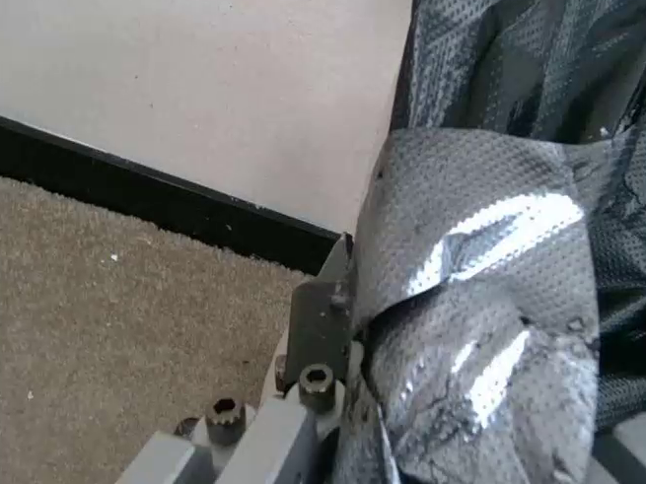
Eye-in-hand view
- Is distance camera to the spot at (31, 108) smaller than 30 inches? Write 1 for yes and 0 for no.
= 1
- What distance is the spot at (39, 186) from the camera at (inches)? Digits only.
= 19.5
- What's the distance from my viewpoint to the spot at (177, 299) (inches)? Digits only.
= 19.7
